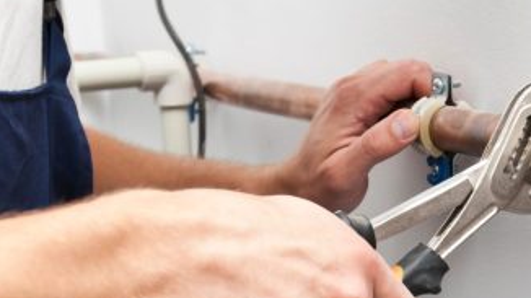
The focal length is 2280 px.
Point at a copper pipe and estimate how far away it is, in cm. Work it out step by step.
Position in the image: (308, 101)
Endpoints: (204, 85), (491, 134)
Span in the image = √((491 − 204)² + (134 − 85)²) = 291 px
Real span ≈ 22.0 cm
Distance = focal length × real span / span in the image = 2280 × 22.0 / 291 = 172.4 cm
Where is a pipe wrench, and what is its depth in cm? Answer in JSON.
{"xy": [463, 202], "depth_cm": 138.4}
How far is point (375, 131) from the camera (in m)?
1.552
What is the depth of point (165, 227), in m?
1.253
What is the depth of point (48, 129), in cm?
156.9
